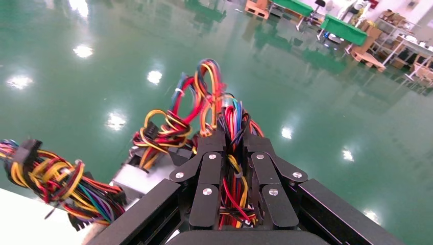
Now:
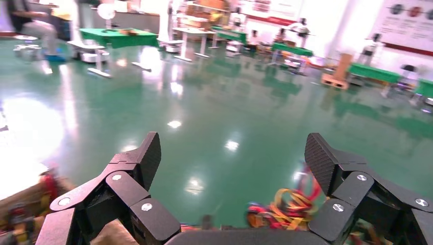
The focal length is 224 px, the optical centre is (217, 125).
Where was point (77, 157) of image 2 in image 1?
out of view
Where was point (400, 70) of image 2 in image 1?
[314, 4]
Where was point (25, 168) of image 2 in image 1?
out of view
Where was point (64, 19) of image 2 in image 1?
out of view
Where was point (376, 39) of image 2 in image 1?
out of view
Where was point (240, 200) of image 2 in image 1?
hidden
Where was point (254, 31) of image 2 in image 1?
out of view
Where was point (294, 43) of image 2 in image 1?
out of view
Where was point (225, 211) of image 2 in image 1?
hidden
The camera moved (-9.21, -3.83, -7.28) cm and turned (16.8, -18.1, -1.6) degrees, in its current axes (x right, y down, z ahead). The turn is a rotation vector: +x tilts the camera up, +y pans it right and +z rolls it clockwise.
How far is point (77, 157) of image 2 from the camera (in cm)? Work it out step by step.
Match in image 1: out of view, so can't triangulate
Estimated depth ~ 168.0 cm
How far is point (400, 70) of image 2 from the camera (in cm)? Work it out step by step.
Match in image 1: (314, 4)
Lens distortion: small
Without the rotation = (314, 4) rotated by (-16.8, 18.1, 1.6) degrees = (399, 68)
Disparity in y = 68 - 70 = -2 px, too small to triangulate
Estimated depth ~ 400.8 cm
